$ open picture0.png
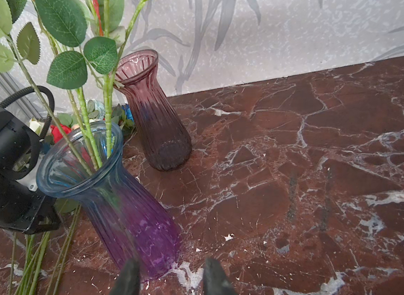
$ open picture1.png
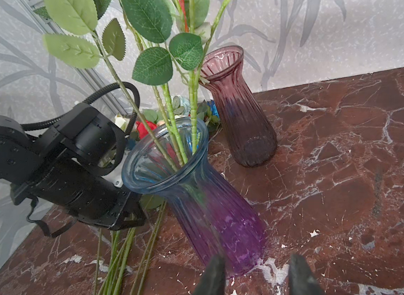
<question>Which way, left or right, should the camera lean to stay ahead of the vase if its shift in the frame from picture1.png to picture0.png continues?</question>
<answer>left</answer>
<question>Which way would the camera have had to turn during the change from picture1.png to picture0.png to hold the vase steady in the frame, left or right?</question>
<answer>left</answer>
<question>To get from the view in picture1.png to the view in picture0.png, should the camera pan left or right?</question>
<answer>right</answer>
